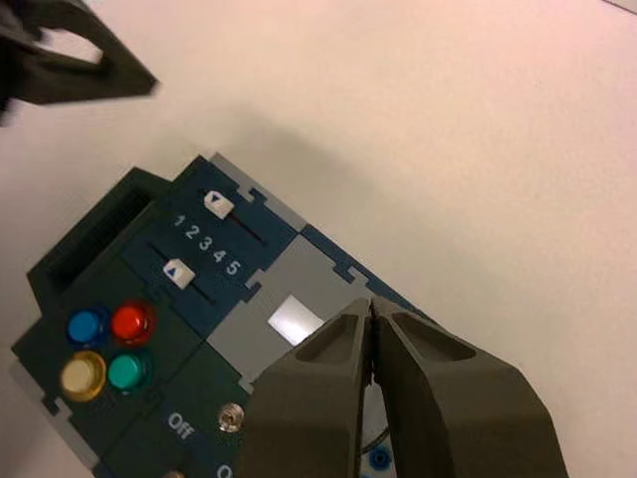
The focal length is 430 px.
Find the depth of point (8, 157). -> 19.2 inches
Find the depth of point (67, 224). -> 17.6 inches
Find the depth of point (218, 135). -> 17.8 inches
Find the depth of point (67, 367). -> 11.8 inches
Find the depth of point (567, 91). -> 15.9 inches
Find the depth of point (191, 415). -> 11.1 inches
